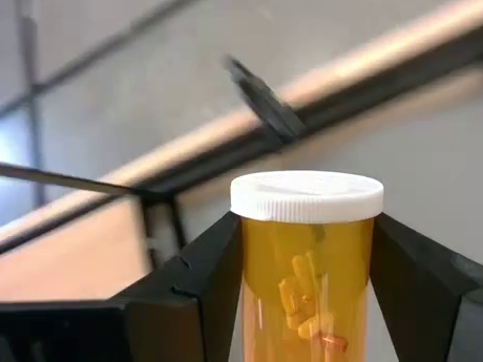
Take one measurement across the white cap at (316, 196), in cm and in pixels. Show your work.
Real size ≈ 4.3 cm
Edges: (230, 193), (383, 200)
Size in pixels = sqrt((383 - 230)^2 + (200 - 193)^2) = 153 px
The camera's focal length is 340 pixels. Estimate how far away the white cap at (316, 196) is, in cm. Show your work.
Distance = focal length * real size / size in pixels = 340 * 4.3 / 153 = 9.6 cm
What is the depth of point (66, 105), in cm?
114.5
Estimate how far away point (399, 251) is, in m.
0.081
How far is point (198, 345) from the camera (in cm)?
6.2
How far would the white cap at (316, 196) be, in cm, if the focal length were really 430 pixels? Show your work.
Distance = focal length * real size / size in pixels = 430 * 4.3 / 153 = 12.1 cm
